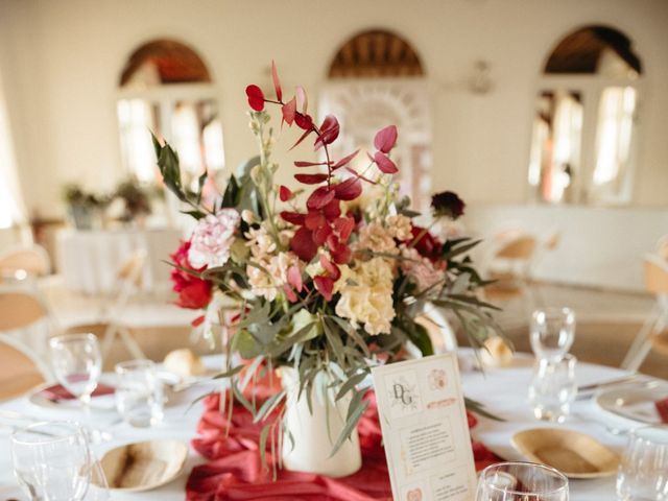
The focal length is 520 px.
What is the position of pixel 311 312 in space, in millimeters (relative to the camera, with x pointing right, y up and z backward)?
(-36, -98, -823)

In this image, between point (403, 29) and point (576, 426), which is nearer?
point (576, 426)

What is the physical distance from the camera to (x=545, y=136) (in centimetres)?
633

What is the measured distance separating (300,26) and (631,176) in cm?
435

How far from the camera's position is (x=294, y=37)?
6.42 metres

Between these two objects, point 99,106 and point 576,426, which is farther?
point 99,106

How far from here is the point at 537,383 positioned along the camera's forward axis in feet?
3.93

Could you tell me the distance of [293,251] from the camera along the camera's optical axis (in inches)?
31.1

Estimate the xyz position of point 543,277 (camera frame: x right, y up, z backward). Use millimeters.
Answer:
(2474, -315, -6145)

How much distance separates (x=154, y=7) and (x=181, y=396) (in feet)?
20.9

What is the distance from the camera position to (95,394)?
1.33 meters

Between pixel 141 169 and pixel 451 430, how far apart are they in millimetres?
6781

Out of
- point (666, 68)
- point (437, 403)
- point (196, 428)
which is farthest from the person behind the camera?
point (666, 68)

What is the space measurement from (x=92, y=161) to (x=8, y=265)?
151 inches

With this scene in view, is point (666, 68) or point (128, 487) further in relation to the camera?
point (666, 68)

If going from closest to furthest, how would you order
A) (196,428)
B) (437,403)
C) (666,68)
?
(437,403), (196,428), (666,68)

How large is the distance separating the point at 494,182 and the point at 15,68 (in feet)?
19.6

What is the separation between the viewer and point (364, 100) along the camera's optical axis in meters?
6.50

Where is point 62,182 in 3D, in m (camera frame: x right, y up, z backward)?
(-3.43, 0.86, -6.56)

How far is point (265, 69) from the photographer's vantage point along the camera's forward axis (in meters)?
6.42

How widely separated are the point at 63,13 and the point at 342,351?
7.17 meters

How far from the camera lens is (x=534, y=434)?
105 centimetres

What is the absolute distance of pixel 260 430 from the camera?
107cm
